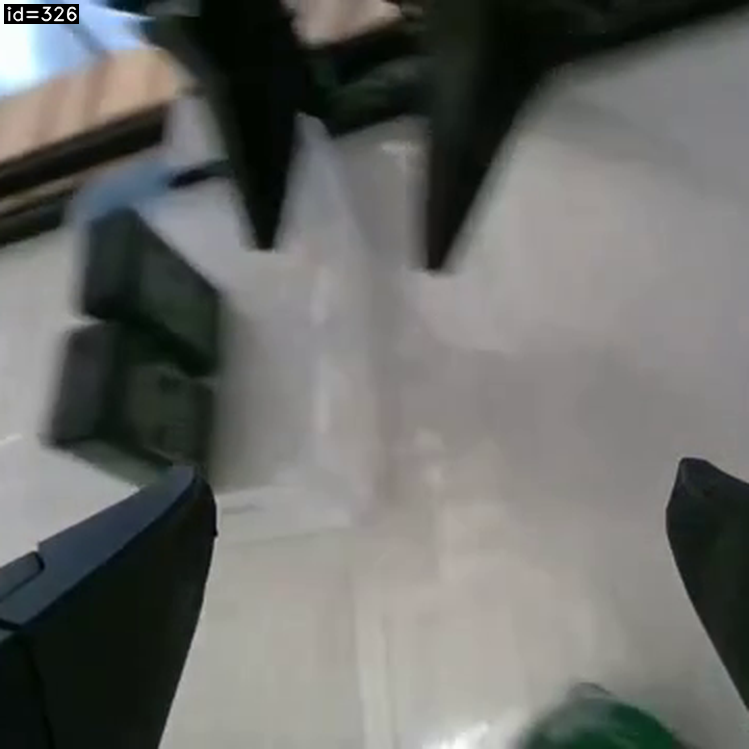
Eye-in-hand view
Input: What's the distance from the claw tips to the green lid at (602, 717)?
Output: 15.0 centimetres
